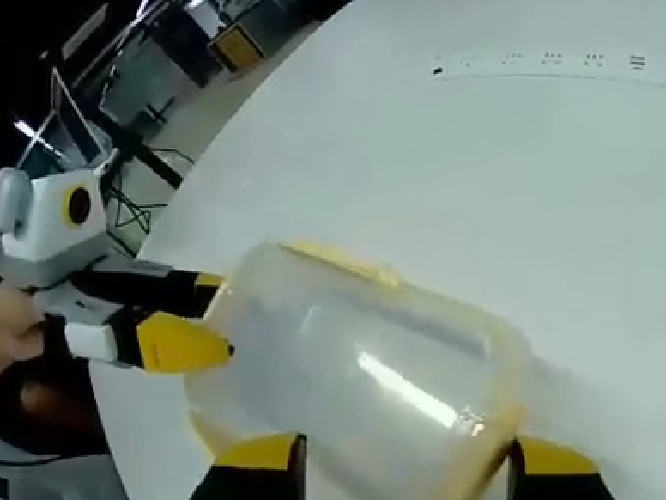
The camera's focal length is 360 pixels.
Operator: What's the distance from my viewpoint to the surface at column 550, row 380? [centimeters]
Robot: 14 cm.
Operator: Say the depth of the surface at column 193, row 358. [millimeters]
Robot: About 163 mm from the camera.
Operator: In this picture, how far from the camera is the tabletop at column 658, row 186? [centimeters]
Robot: The tabletop at column 658, row 186 sits about 15 cm away.
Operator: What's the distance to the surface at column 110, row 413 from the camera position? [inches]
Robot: It's 16 in away.
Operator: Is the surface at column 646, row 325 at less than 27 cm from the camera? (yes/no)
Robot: Yes
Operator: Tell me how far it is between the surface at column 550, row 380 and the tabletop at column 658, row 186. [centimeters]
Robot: That's roughly 14 cm.
